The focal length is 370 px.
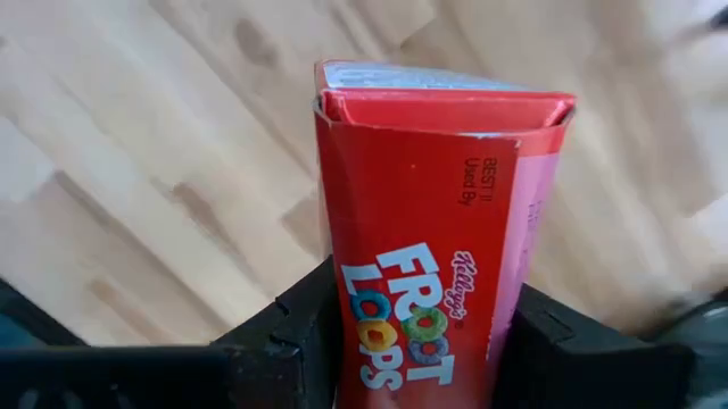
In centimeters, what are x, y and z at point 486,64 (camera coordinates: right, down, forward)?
(8.1, -9.9, 25.9)

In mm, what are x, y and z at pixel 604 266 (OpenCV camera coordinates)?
(202, 54, 316)

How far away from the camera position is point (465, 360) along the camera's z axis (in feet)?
0.24

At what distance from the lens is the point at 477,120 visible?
0.06 metres

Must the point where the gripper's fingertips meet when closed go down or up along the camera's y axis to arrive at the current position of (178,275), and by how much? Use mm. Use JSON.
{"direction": "down", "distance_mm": 36}

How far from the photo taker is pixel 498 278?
0.215ft

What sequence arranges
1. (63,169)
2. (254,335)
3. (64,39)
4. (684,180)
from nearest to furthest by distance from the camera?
(254,335)
(64,39)
(63,169)
(684,180)

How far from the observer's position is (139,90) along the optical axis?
0.24 m

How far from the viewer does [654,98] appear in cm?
27.7

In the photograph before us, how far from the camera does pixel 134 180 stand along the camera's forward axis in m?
0.26

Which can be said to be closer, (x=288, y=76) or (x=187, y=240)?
(x=288, y=76)

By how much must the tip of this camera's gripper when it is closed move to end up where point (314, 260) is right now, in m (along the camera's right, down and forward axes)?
(-0.055, 0.026, 0.180)

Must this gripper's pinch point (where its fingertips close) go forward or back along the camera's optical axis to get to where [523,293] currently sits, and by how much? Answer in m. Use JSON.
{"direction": "back", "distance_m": 0.033}

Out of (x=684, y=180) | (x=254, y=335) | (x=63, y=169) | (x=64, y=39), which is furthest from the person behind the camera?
(x=684, y=180)

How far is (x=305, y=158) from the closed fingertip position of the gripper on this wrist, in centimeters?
17.5

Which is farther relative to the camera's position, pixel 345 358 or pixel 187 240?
pixel 187 240

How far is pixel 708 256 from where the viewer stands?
0.32 m

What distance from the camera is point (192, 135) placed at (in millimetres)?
254

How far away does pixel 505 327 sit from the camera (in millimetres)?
69

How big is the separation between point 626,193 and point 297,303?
0.32 m

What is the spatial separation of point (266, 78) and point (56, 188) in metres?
0.17

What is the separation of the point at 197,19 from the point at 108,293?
0.21 metres

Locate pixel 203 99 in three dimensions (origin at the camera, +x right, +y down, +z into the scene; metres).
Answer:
(-0.114, -0.071, 0.248)

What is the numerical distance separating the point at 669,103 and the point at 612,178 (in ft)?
0.22

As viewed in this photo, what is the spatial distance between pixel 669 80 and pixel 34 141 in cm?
45.5

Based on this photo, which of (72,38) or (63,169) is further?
(63,169)

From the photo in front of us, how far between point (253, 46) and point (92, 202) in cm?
16.1
